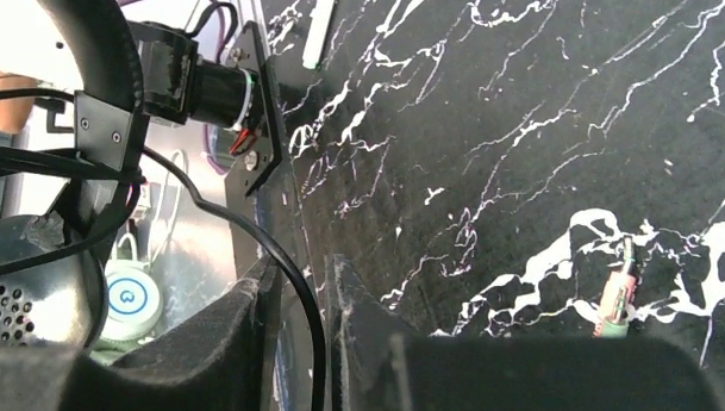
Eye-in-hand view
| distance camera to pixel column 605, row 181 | 8.8 in |
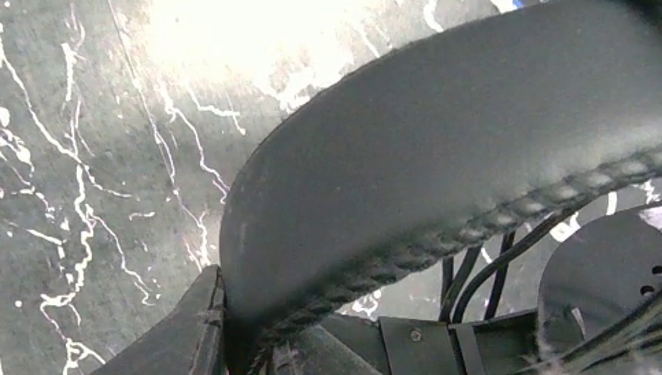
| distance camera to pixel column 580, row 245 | 8.3 in |
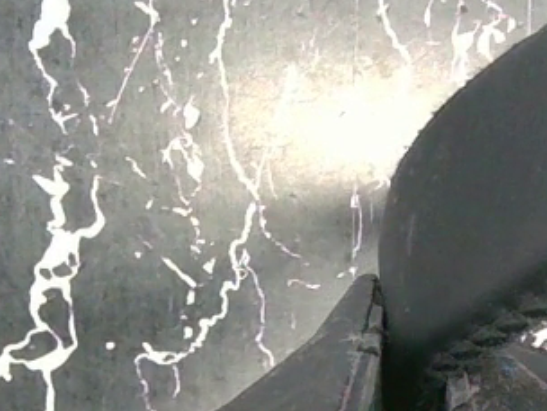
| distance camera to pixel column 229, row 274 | 13.5 in |
